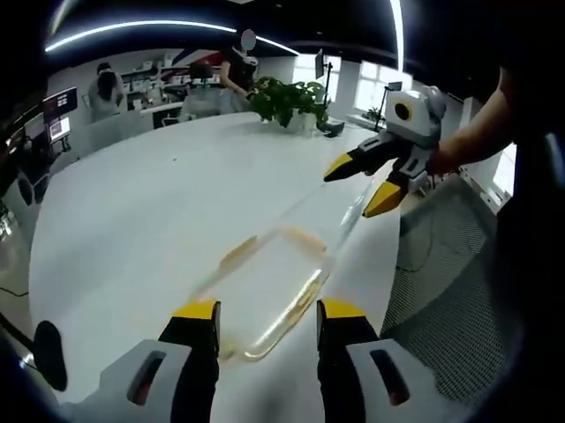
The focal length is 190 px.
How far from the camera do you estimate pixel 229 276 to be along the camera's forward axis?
21.7 centimetres

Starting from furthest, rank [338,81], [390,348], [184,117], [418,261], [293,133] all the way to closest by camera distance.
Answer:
[338,81] > [184,117] > [293,133] > [418,261] > [390,348]

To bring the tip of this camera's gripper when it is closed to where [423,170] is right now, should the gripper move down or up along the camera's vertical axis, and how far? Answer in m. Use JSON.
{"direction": "up", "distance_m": 0.103}

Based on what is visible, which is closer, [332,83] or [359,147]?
[359,147]

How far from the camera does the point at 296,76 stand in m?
5.010

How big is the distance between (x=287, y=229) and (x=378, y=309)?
184mm

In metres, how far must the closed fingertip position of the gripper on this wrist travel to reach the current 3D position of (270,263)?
0.117

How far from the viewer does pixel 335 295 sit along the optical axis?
209mm

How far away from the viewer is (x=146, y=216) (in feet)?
0.925

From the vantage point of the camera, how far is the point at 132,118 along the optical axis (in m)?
0.729

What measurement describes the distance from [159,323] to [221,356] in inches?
3.04

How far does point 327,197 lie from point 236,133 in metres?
0.566

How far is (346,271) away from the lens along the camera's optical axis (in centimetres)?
24.0

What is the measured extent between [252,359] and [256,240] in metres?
0.168

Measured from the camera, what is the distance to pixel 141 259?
0.210 metres

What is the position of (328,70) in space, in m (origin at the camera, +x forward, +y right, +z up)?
(1.836, 0.682, 1.877)

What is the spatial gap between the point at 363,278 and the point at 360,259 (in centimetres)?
3.6

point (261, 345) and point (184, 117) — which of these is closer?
point (261, 345)

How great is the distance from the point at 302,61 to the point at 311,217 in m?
6.716

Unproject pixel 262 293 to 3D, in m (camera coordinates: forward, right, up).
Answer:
(0.205, -0.016, -0.092)

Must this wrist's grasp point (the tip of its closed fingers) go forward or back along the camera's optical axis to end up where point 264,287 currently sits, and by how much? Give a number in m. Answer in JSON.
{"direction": "forward", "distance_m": 0.087}

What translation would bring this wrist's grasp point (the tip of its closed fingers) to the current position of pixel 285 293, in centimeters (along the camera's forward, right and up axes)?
(8.4, 1.3, -4.3)

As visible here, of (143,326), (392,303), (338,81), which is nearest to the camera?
(143,326)

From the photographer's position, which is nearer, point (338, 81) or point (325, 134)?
point (325, 134)

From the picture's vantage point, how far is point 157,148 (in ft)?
1.886

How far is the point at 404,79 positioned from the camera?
344.0cm

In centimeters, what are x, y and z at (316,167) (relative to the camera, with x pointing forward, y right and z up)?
(51.8, 11.5, 13.2)
